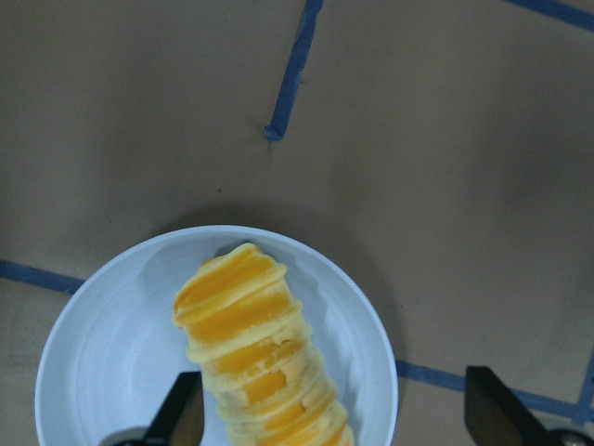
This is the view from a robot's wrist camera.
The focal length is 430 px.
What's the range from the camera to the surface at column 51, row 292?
Around 0.253 meters.

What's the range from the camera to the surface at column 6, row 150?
Around 0.245 meters.

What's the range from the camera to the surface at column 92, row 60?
Around 0.245 meters.

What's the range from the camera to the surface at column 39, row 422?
Around 0.229 meters.

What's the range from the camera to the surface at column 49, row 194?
Around 0.248 meters.

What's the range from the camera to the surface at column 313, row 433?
Around 0.221 meters.

